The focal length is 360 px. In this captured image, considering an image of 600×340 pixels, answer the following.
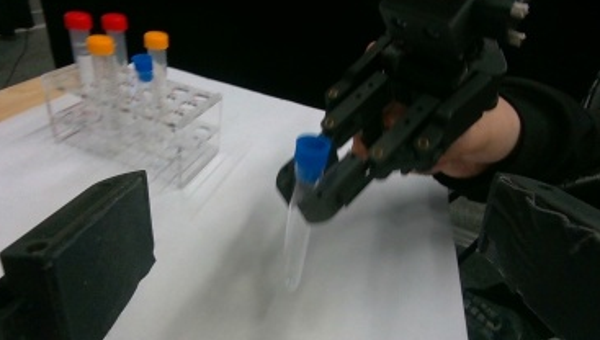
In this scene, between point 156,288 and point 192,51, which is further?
point 192,51

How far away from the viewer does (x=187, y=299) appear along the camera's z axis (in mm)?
251

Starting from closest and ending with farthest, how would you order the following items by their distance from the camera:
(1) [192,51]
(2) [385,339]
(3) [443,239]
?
1. (2) [385,339]
2. (3) [443,239]
3. (1) [192,51]

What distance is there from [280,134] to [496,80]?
308 millimetres

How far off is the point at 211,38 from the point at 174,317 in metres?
1.027

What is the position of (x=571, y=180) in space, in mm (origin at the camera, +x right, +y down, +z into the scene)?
(213, 8, 287)

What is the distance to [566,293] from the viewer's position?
0.232 ft

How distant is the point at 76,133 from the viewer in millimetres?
376

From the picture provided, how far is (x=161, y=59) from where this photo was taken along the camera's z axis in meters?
0.344

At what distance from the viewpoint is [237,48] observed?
1084mm

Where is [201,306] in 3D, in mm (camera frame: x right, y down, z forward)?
(-70, 98, 249)

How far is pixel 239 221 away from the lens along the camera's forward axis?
0.324 m

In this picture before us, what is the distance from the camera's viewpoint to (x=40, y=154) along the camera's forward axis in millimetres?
344

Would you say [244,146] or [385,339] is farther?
[244,146]

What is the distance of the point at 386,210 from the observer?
38.1 centimetres

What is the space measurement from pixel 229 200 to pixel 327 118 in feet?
0.576

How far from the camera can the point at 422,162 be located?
7.04 inches

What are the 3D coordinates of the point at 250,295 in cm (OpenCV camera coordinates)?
(-3.7, 9.4, 26.5)

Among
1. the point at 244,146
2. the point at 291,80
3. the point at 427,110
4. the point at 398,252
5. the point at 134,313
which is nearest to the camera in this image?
the point at 427,110

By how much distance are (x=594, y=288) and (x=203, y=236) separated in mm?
276

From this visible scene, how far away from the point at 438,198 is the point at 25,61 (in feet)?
7.265

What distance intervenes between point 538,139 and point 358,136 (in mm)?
132

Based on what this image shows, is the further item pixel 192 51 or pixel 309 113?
pixel 192 51
